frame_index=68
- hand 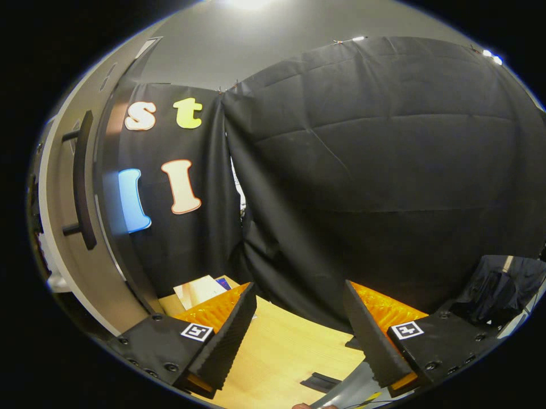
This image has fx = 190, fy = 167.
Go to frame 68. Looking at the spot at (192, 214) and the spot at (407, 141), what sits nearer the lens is the spot at (407, 141).
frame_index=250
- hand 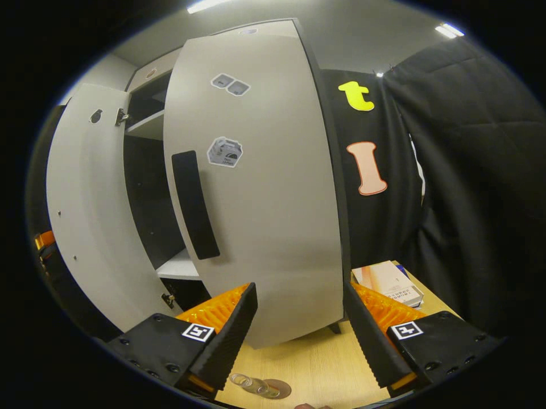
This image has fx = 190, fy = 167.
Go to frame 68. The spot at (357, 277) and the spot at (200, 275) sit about 803 millimeters from each other.
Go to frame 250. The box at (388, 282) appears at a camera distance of 450 millimeters.
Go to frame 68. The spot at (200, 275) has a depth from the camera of 883 millimeters.
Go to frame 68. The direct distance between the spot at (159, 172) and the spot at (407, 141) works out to 1039 millimeters.
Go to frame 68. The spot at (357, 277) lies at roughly 603 millimeters from the camera.
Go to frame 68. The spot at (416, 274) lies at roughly 435 millimeters from the camera.
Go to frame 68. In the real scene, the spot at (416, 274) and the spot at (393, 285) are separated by 105 millimeters, point to point.
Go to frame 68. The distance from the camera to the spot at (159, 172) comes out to 756 millimeters.
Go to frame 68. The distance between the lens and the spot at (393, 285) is 497 millimeters.
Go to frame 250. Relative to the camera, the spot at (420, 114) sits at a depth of 599 millimeters.
